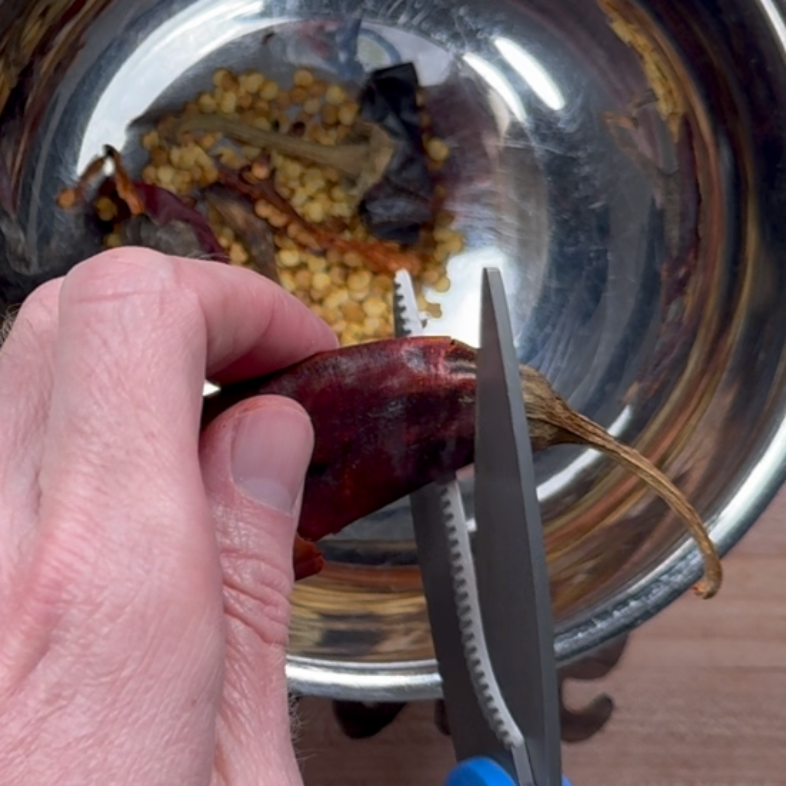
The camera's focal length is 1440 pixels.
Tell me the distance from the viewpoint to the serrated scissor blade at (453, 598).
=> 26.6 cm.
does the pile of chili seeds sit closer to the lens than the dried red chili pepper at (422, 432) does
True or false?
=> False.
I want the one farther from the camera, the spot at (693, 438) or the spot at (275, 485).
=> The spot at (693, 438).
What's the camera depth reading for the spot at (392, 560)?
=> 31.9 cm.
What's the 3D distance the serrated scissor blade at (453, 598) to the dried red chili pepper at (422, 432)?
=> 3.4 cm.
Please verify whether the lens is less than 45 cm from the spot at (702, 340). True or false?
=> True.
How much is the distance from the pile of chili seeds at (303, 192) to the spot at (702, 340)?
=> 10.1 cm.
